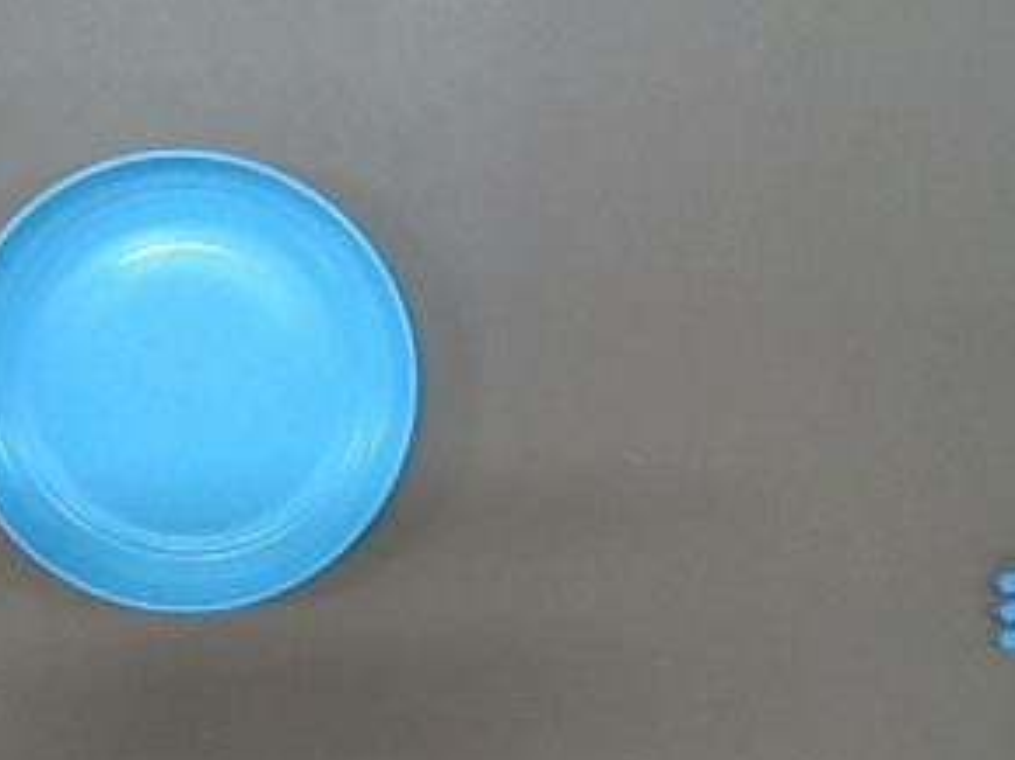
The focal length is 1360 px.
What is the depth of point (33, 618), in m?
0.612
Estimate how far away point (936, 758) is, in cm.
63.8
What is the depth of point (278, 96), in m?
0.583
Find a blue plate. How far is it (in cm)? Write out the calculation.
Pixel: (180, 348)
Edges: (18, 216), (347, 545)
Apparent span = √((347 - 18)² + (545 - 216)²) = 465 px
True span ≈ 19.8 cm
Distance = focal length · true span / apparent span = 1360 · 19.8 / 465 = 57.9 cm
